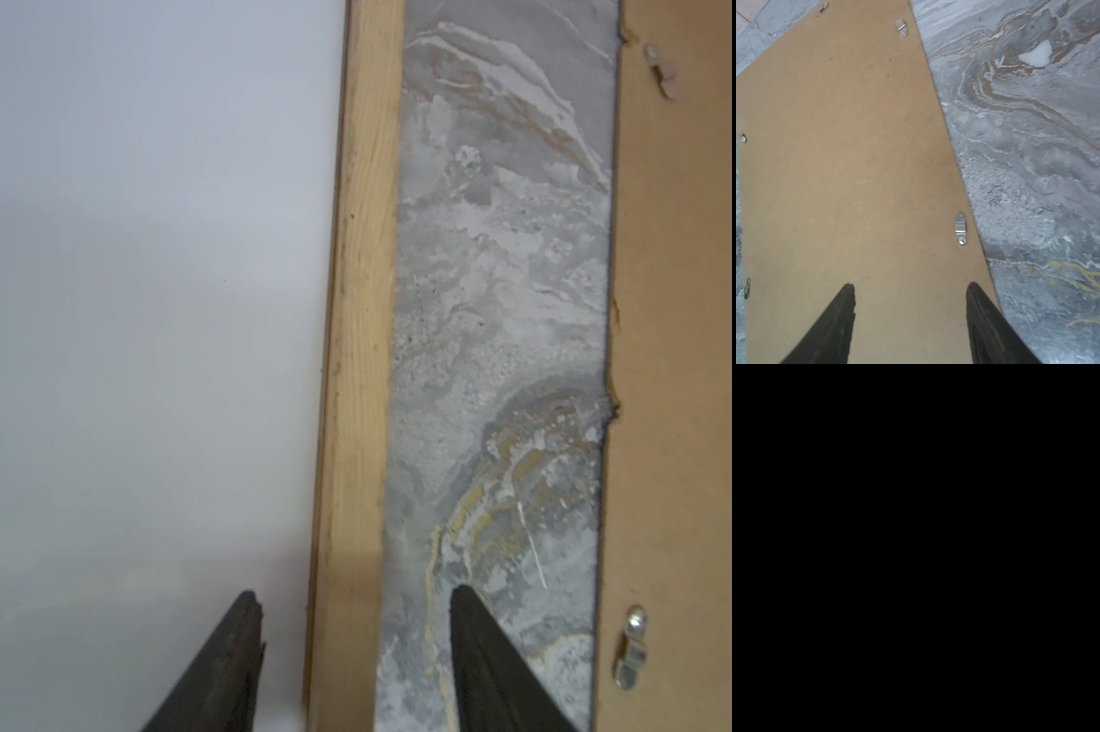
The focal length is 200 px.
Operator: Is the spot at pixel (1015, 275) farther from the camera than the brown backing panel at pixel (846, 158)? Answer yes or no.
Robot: no
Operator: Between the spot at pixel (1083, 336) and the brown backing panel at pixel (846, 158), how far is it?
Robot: about 22.7 centimetres
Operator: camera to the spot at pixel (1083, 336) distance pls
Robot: about 13.3 centimetres
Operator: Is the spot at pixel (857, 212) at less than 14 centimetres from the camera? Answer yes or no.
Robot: no
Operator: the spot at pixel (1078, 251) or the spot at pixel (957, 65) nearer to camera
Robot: the spot at pixel (1078, 251)
